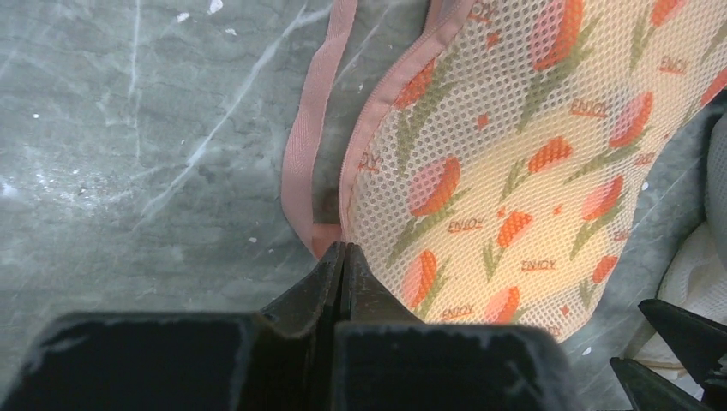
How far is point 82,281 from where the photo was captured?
0.524ft

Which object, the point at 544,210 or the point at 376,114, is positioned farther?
the point at 544,210

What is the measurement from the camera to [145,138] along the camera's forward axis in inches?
5.85

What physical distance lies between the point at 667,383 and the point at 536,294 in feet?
0.289

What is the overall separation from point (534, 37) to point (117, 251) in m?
0.195

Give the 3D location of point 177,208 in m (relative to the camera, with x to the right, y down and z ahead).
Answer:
(-0.082, 0.000, 0.163)

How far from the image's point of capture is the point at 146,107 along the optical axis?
0.475ft

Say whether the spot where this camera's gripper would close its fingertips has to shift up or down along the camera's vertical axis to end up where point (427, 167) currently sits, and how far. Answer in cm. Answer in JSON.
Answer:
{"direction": "up", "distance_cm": 3.4}

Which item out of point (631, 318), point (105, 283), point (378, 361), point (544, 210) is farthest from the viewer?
point (631, 318)

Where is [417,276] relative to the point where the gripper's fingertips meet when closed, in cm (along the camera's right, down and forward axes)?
(3.2, 1.5, 2.6)

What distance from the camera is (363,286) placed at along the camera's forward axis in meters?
0.097

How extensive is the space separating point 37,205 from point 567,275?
0.262 metres

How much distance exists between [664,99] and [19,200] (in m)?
0.287

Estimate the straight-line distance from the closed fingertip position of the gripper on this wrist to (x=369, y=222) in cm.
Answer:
1.6

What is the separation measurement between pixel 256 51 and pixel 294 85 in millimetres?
20

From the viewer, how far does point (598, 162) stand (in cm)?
18.2

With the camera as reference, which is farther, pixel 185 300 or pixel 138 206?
pixel 185 300

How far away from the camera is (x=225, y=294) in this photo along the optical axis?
7.33 inches

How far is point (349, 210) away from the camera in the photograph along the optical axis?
6.02 inches

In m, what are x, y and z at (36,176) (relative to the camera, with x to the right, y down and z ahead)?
(-0.125, -0.012, 0.140)

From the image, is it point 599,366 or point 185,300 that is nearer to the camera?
point 185,300

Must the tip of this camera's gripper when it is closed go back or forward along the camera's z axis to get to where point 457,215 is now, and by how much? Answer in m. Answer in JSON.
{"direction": "forward", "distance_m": 0.023}

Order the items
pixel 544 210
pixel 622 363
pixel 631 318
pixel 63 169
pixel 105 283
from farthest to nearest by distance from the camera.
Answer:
pixel 631 318 → pixel 622 363 → pixel 544 210 → pixel 105 283 → pixel 63 169

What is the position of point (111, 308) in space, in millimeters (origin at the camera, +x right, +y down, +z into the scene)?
(-115, 46, 169)

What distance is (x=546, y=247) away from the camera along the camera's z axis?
205 millimetres

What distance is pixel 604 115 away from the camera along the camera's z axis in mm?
168

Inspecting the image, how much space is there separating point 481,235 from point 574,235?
0.062 m
